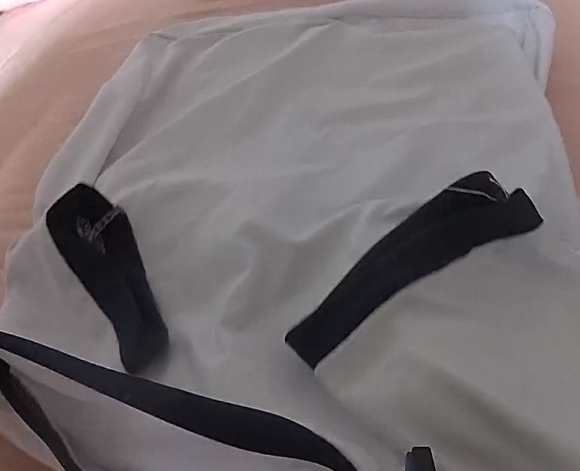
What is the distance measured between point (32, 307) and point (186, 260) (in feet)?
0.31

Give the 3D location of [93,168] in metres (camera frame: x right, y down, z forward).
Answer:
(-0.134, -0.051, 0.290)

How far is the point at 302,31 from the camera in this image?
339mm

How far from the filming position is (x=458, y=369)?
0.14 metres

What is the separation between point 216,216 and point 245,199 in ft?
0.06

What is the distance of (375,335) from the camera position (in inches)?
6.46

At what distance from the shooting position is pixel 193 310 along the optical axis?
0.20 meters

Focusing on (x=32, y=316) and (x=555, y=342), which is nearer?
(x=555, y=342)

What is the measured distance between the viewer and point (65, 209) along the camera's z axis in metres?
0.23

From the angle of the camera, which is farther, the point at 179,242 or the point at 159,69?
the point at 159,69

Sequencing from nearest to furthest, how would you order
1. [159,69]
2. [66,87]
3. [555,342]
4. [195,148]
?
[555,342], [195,148], [159,69], [66,87]

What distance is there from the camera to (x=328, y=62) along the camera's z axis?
0.31 metres

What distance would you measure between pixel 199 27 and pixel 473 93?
26.1 centimetres

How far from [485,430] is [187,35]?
0.39m

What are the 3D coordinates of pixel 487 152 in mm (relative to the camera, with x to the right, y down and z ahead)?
(100, -47, 222)

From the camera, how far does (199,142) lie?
0.28 meters

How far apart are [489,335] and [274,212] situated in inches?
4.63

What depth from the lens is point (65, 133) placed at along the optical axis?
0.37m

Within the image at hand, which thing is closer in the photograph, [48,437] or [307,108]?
[48,437]

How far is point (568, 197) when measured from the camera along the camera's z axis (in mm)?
200

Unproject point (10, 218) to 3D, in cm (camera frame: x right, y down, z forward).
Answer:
(-22.1, -2.7, 31.4)

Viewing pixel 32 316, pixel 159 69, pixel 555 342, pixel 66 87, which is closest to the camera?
pixel 555 342
